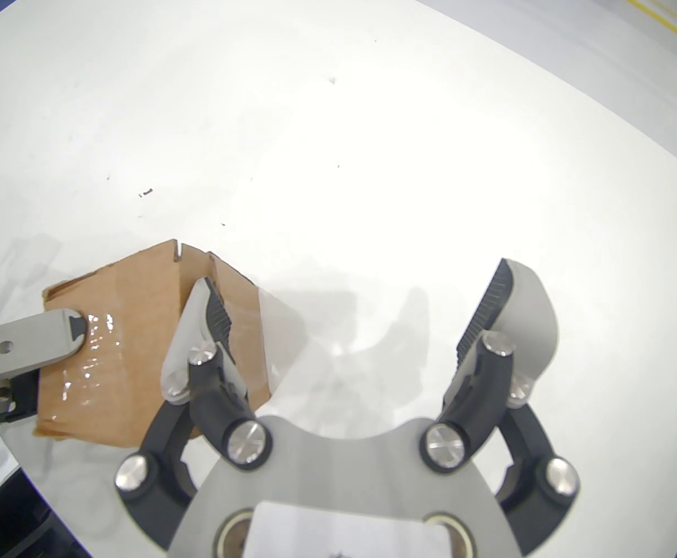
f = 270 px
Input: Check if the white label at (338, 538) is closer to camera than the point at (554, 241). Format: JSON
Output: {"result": true}
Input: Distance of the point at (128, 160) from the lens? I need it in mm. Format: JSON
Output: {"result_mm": 232}
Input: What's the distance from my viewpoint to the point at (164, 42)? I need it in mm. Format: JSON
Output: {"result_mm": 270}
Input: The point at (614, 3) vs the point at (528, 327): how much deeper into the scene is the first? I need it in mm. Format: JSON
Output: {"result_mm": 1276}
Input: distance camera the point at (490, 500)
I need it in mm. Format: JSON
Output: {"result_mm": 53}
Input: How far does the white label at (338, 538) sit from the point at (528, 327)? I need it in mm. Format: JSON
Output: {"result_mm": 67}
